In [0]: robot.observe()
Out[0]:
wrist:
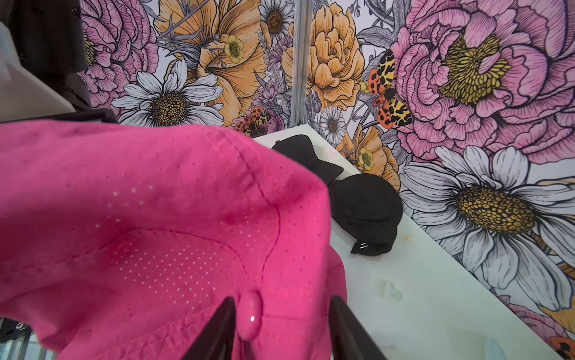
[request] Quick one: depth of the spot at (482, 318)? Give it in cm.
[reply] About 35.8 cm.
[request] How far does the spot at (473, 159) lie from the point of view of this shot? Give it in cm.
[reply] About 35.3 cm.
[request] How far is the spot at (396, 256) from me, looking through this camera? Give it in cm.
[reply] About 43.1 cm.
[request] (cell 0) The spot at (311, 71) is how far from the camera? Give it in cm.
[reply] About 65.1 cm.
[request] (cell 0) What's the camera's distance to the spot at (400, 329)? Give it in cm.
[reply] About 34.4 cm.
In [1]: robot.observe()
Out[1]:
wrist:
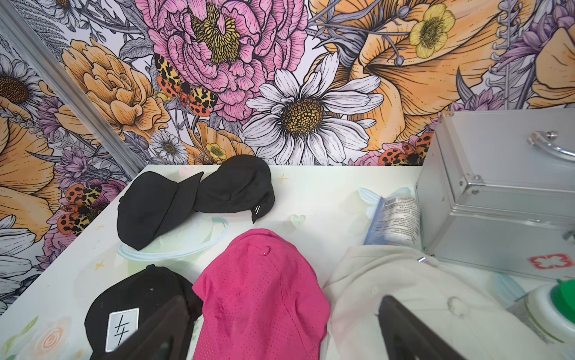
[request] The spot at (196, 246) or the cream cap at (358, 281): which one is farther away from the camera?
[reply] The spot at (196, 246).
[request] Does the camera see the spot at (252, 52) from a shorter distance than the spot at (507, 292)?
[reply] No.
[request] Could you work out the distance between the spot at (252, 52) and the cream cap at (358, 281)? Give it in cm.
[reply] About 41.6 cm.
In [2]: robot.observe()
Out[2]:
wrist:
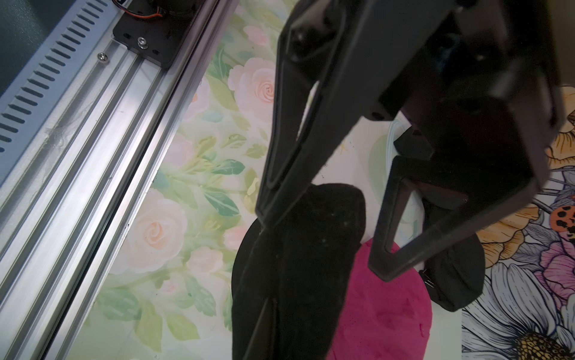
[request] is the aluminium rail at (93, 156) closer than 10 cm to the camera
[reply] No.
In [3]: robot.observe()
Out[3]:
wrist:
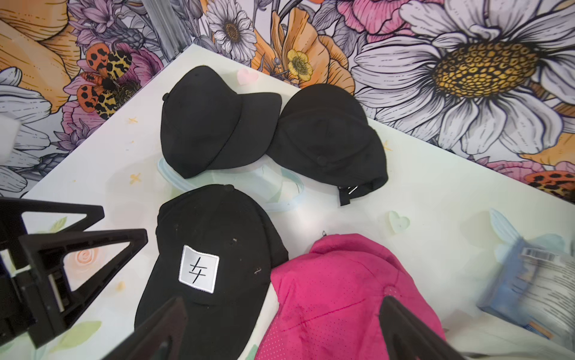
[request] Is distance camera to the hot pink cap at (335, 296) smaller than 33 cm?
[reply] Yes.
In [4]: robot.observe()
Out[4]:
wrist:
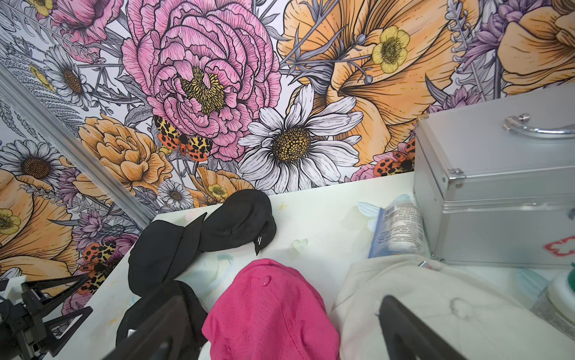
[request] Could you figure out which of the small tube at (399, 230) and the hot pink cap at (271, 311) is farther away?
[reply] The small tube.
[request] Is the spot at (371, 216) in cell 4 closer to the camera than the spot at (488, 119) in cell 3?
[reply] No.
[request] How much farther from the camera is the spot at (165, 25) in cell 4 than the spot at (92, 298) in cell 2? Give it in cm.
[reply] 16.0 cm.
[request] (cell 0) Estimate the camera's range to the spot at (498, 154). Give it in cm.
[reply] About 32.3 cm.
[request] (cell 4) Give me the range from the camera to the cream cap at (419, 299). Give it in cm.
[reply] About 18.5 cm.
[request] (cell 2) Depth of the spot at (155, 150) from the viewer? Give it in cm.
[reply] About 26.6 cm.
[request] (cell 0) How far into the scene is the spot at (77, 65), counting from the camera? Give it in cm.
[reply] About 19.3 cm.
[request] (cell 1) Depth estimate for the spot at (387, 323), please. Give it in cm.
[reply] About 8.6 cm.
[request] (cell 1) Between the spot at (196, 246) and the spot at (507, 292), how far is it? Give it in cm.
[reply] About 53.0 cm.
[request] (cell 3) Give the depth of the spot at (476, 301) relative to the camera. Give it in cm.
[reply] About 28.0 cm.
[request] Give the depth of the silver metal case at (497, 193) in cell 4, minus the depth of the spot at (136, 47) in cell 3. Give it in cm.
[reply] -21.9 cm.
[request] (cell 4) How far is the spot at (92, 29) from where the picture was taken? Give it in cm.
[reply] About 40.0 cm.
